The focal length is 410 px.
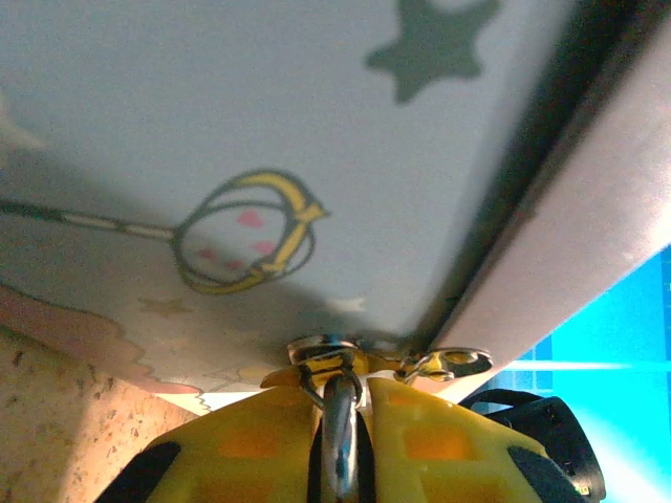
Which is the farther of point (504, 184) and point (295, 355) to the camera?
point (295, 355)

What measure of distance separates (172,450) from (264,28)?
6.2 cm

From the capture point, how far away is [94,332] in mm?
62

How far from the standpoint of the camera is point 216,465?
0.06m

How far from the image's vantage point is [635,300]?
0.71 meters

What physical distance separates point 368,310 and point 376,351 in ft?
0.07

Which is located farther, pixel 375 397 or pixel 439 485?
pixel 375 397

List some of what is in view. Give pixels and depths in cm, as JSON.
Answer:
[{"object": "tin", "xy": [315, 126], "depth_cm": 3.3}, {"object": "padlock", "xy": [338, 432], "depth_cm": 6.3}]

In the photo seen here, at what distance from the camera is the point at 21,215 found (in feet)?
0.13

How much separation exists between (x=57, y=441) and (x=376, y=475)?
2.06 inches

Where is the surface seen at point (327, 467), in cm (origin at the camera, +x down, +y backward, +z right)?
(3.2, -6.1, -0.1)

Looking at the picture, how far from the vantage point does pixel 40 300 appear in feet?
0.17

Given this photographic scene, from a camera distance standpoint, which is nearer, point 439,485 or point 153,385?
point 439,485

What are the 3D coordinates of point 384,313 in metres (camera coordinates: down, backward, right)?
(0.010, -0.064, 0.008)

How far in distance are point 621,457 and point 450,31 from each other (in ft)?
2.96

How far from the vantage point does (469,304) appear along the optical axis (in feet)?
0.20

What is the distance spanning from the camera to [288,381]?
0.286ft

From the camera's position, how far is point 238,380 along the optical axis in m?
0.09
